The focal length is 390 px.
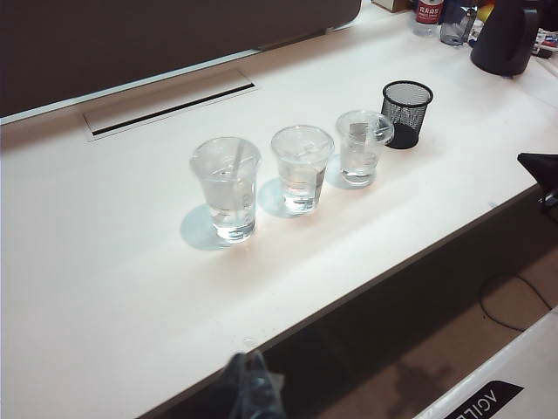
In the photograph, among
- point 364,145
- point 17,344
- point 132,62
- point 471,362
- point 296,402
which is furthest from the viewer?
point 471,362

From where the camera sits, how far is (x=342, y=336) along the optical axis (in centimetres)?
144.7

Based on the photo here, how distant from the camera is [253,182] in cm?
55.2

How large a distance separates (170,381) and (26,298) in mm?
249

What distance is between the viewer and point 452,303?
61.03 inches

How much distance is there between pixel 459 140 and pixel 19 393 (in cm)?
82.8

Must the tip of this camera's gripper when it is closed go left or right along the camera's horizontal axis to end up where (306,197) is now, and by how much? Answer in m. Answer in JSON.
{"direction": "right", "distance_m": 0.042}

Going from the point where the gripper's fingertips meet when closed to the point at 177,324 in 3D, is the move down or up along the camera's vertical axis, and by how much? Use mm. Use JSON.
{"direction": "down", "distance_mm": 114}

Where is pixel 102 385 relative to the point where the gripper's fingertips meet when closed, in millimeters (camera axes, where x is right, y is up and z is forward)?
(-211, -172, 383)

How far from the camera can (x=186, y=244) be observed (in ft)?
2.042

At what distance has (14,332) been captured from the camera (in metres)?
0.521

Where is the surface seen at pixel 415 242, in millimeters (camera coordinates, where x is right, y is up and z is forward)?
(204, -50, 627)

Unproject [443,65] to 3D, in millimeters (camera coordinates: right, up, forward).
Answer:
(402, 373, 1021)

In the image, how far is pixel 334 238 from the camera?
0.632 meters

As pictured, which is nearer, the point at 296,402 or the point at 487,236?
the point at 296,402

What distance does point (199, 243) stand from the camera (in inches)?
24.56

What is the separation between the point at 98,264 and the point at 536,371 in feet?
2.006

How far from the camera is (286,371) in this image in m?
1.358

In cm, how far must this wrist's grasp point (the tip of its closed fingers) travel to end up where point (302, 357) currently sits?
138.5

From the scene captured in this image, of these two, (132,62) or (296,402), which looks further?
(296,402)

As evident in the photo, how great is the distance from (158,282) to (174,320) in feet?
0.228

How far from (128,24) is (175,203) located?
1.389 feet

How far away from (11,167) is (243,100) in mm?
476

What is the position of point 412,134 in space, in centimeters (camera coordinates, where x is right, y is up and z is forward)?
(24.4, 14.6, 76.6)

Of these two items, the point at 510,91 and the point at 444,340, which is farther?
the point at 444,340

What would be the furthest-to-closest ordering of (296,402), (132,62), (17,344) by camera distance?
1. (296,402)
2. (132,62)
3. (17,344)

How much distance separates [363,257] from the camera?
0.607 meters
